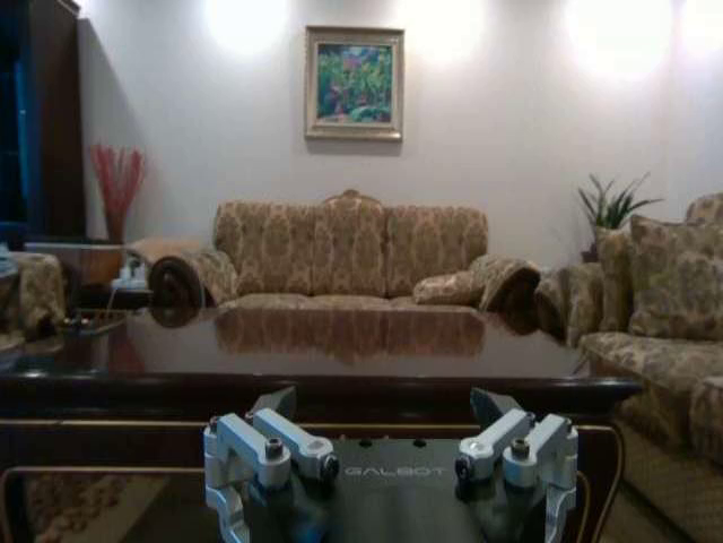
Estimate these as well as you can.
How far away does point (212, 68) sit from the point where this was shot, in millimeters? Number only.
2969

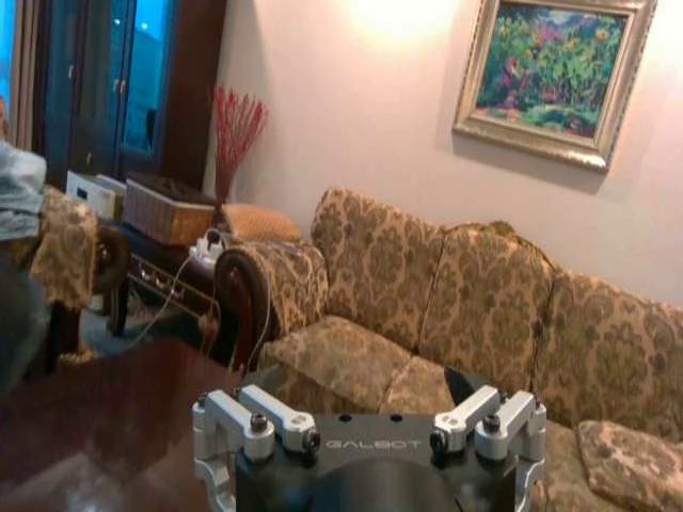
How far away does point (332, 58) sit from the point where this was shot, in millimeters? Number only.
2322

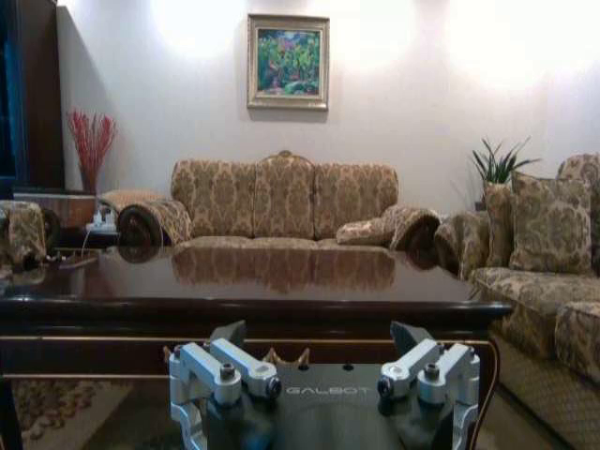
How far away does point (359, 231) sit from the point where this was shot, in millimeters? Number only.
2308

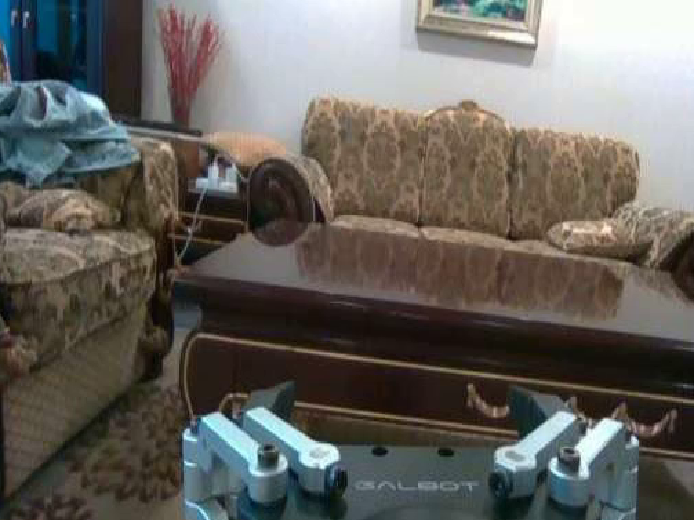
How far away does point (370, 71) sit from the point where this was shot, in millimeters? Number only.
2947

